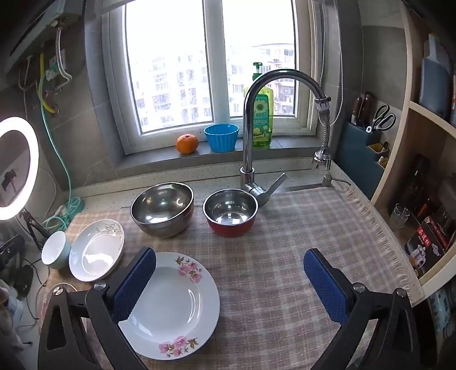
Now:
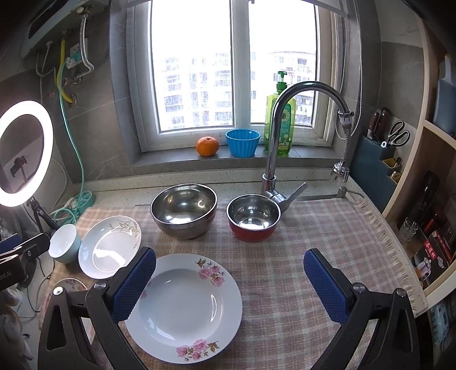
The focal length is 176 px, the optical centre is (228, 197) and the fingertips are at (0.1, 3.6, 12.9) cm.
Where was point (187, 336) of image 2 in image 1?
[168, 333]
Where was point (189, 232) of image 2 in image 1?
[168, 231]
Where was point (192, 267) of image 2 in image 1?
[172, 265]
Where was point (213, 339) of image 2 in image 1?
[193, 336]
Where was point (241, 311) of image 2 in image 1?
[219, 307]
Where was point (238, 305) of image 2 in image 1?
[215, 301]
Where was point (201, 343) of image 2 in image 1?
[182, 339]
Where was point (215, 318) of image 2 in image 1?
[194, 314]
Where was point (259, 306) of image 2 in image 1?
[239, 302]
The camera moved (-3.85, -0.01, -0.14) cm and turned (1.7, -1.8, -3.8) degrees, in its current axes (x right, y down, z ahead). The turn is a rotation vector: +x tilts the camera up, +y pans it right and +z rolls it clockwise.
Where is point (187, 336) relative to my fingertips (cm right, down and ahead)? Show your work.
Same point in image 1: (168, 333)
Lens distortion: too large to triangulate
Depth: about 20.7 cm
Right of the camera: about -6.4 cm
Down from the camera: about 21.8 cm
From the fingertips = (right, down, depth) - fingertips = (-6.4, 21.8, 20.7) - (0.1, 3.6, 12.9) = (-6.5, 18.2, 7.8) cm
Between the fingers? no
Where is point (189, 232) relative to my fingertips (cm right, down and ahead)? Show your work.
Same point in image 1: (168, 231)
Lens distortion: too large to triangulate
Depth: about 33.0 cm
Right of the camera: about -7.7 cm
Down from the camera: about 6.8 cm
From the fingertips = (right, down, depth) - fingertips = (-7.7, 6.8, 33.0) - (0.1, 3.6, 12.9) = (-7.8, 3.2, 20.1) cm
Between the fingers? no
